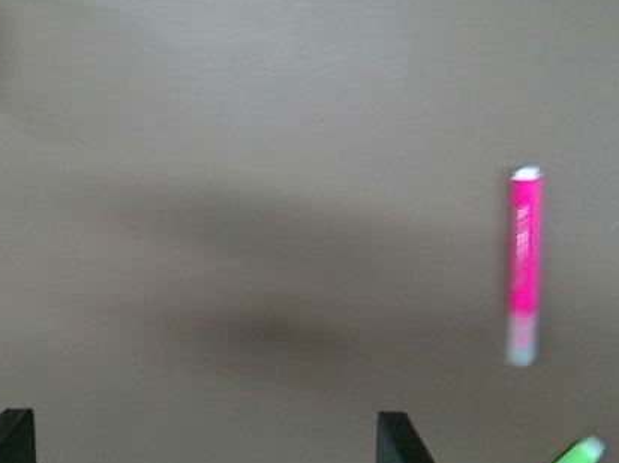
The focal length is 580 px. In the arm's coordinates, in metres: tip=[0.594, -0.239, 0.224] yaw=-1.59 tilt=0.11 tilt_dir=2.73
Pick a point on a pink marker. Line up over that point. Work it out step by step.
Pink marker: at (528, 179)
Spot straight below the gripper: (243, 231)
Error right in the picture ≈ 0.184 m
Error up in the picture ≈ 0.035 m
Picture right, in the arm's axes = (cos(yaw), sin(yaw)) = (cos(-1.59), sin(-1.59)) = (-0.019, -1.000)
Picture up, in the arm's axes = (-sin(yaw), cos(yaw)) = (1.000, -0.019)
Move = error right * picture right + error up * picture up = 0.184 * (-0.019, -1.000) + 0.035 * (1.000, -0.019) = (0.032, -0.185) m
New position = tip + move = (0.594, -0.239) + (0.032, -0.185) = (0.626, -0.424) m
Distance to move = sqrt(0.032^2 + (-0.185)^2) = 0.188 m
Lined up before moving (within 0.02 m)? 0.188 >= 0.02, so no
